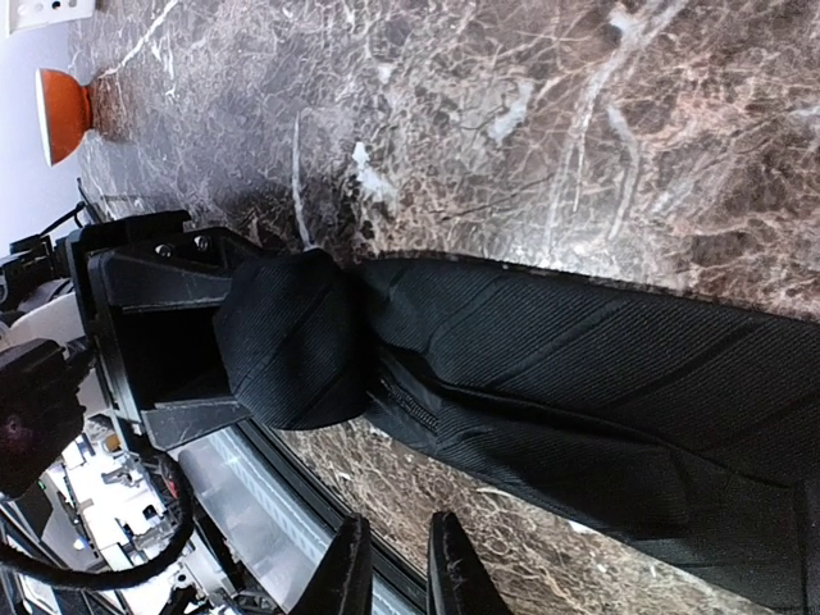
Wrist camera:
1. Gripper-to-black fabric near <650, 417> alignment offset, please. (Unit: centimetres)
right 5.2 / up 3.2
